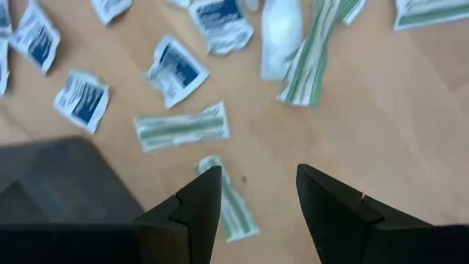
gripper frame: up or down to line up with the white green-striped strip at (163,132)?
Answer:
down
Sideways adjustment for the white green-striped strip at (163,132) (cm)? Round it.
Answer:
8 left
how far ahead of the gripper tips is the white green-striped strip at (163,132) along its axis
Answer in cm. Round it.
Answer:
11
